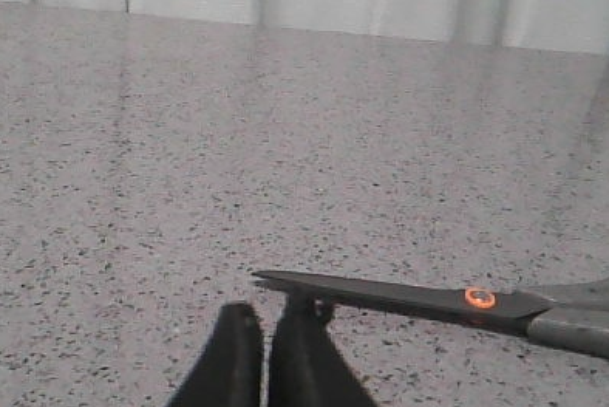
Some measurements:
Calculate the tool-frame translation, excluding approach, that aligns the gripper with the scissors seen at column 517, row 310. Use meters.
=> 0.090 m right; 0.079 m down
